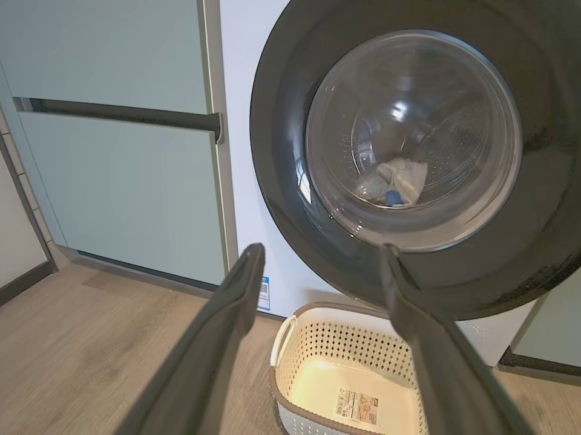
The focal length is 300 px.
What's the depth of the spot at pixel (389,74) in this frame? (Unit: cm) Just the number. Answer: 41.2
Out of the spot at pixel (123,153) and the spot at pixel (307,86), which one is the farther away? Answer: spot at pixel (123,153)
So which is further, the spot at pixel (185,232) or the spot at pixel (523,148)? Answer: spot at pixel (185,232)
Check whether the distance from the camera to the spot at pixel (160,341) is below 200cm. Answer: yep
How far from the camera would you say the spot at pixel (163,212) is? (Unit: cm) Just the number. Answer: 71.0
